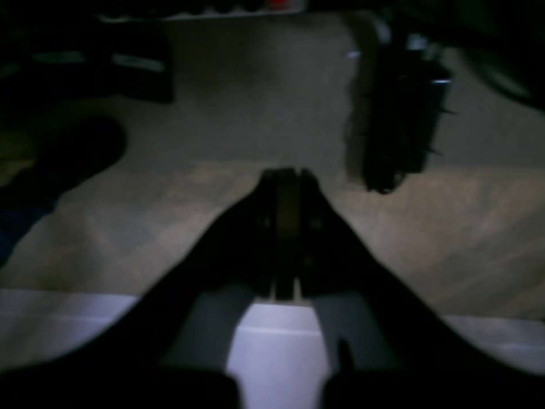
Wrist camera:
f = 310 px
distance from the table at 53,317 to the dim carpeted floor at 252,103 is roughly 104.1 centimetres
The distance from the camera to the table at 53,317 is 108.0 centimetres.
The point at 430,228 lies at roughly 79.9 centimetres from the camera.
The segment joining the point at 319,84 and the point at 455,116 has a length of 28.5 centimetres.
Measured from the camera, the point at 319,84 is 58.9 centimetres away.
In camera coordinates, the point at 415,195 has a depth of 73.8 centimetres.
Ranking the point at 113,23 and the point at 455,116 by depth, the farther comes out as the point at 455,116.
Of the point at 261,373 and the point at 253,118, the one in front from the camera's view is the point at 253,118.
